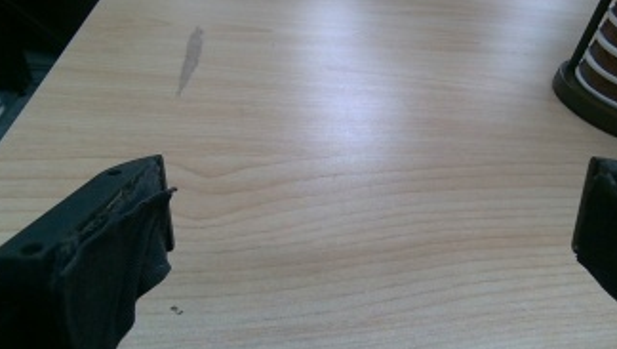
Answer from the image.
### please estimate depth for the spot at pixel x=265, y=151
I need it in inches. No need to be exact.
8

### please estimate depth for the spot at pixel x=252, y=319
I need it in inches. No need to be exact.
6

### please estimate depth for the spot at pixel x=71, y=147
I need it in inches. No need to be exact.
8

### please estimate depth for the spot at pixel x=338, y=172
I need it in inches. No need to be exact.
8

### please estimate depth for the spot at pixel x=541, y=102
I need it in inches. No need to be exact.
11

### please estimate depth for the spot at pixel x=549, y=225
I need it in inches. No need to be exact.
7

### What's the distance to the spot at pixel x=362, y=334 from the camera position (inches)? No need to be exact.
6

